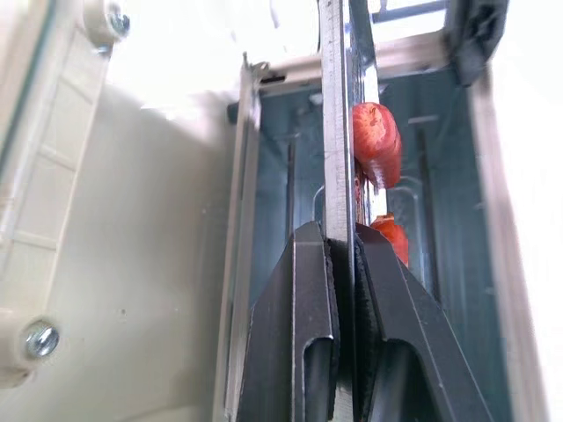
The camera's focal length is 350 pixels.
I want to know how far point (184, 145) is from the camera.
Roughly 10.2 in.
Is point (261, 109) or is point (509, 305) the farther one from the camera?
Point (261, 109) is the farther one.
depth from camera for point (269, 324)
Somewhere near 2.4 in.
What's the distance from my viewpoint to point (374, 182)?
Around 5.3 in.
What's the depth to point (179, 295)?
Around 9.1 in.
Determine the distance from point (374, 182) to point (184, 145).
Best guess: 6.6 in.
